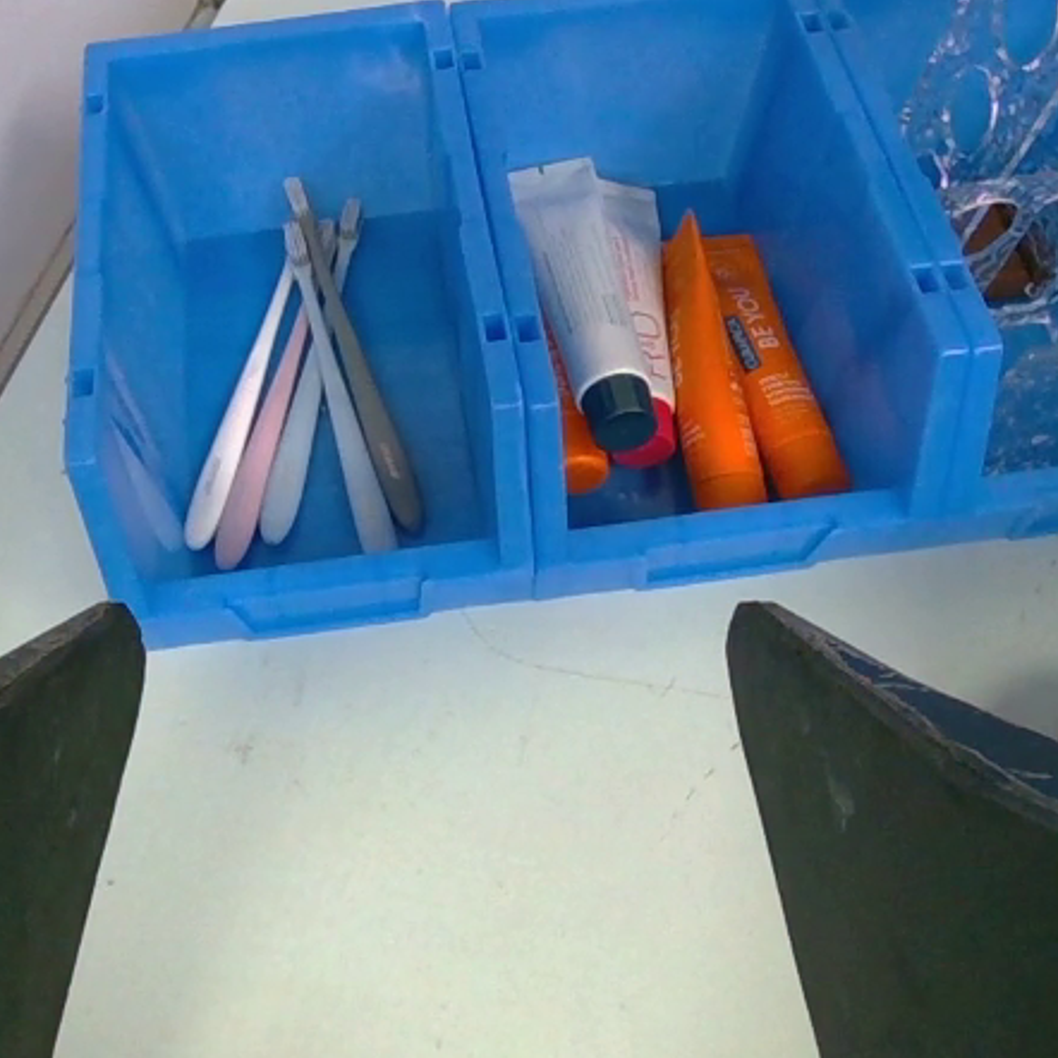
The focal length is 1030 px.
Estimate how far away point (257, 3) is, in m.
0.61
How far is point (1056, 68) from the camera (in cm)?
35.9
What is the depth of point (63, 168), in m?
0.57
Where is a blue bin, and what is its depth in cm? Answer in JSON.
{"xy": [233, 108], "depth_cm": 46.1}
